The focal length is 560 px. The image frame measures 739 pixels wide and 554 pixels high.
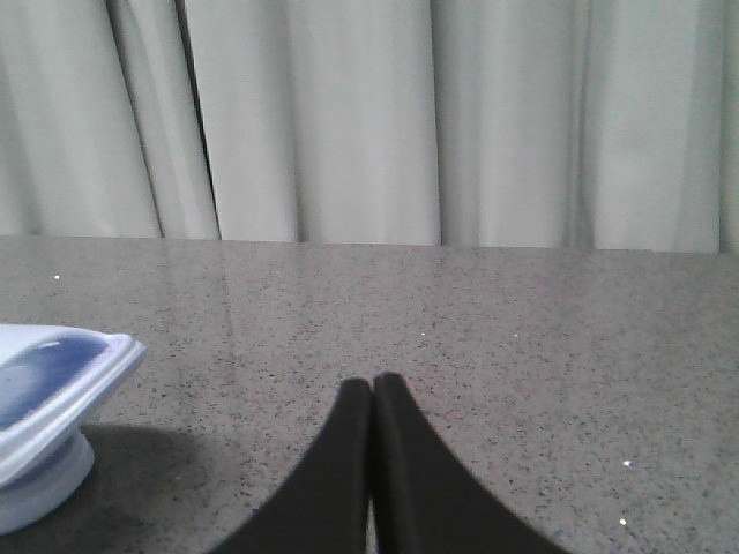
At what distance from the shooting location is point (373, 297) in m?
0.524

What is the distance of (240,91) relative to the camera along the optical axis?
23.81 inches

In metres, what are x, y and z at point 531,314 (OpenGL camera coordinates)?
(0.135, -0.042, -0.484)

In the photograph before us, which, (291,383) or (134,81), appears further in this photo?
(134,81)

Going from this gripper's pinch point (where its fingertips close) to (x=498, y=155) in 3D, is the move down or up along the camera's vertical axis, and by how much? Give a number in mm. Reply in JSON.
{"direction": "up", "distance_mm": 148}

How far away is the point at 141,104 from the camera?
0.647 meters

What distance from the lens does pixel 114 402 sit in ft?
1.263

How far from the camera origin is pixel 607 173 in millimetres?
603

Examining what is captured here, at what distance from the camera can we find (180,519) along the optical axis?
29.0cm

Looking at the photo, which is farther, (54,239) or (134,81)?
(54,239)

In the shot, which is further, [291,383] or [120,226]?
[120,226]

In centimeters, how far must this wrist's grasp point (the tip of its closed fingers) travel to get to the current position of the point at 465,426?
25.1

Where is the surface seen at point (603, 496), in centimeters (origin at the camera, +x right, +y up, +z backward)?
(12.0, -12.1, -29.7)

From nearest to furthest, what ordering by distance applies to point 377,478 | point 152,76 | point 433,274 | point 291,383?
1. point 377,478
2. point 291,383
3. point 433,274
4. point 152,76

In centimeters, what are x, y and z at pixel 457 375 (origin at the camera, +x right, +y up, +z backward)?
(6.0, -7.9, -40.3)

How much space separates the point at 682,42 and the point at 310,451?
59.7 cm

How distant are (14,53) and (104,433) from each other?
0.525 meters

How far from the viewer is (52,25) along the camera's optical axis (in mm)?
617

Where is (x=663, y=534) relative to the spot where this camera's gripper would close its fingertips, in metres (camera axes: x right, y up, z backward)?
(0.138, -0.098, -0.157)

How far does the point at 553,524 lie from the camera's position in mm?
282

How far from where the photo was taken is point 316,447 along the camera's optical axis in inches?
3.37

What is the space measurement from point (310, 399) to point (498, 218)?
33.8cm

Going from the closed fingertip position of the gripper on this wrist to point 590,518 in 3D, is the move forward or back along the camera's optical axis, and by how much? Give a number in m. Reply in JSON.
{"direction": "forward", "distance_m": 0.167}

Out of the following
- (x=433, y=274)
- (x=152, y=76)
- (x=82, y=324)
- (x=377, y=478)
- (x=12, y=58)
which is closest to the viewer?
(x=377, y=478)

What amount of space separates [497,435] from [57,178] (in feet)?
2.045

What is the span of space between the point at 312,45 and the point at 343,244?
0.218 m

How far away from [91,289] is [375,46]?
371 mm
